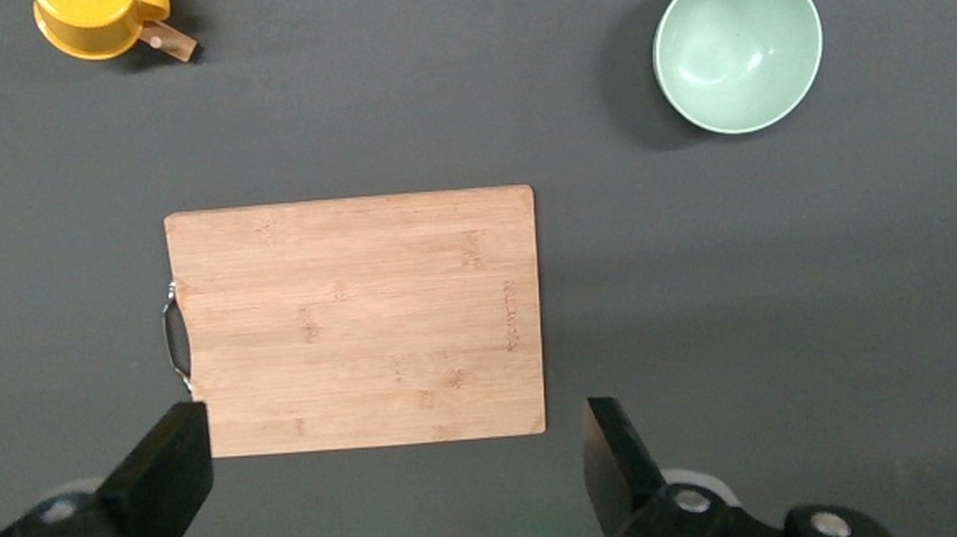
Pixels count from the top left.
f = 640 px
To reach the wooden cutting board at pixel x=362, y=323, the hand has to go left.
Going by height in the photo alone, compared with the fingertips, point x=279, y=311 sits higher.
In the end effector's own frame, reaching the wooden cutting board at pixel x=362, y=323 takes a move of 6.1 cm to the left, 8.9 cm down and 41.9 cm forward.
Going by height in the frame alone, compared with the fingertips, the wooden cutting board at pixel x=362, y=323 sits higher.
